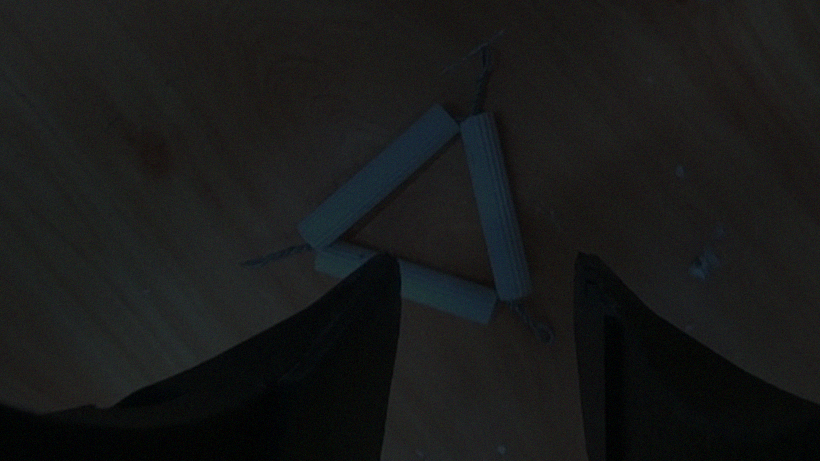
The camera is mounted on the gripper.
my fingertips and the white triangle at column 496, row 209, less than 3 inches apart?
Yep
